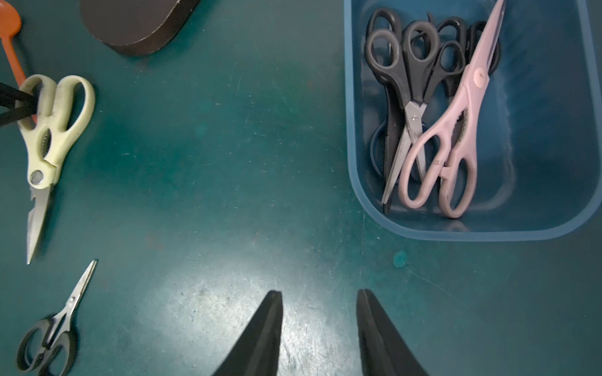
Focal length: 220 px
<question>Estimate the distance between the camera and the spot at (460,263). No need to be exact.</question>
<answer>20 cm</answer>
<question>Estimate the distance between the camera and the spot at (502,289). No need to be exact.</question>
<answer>20 cm</answer>
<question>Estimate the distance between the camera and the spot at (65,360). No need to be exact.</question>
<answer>23 cm</answer>
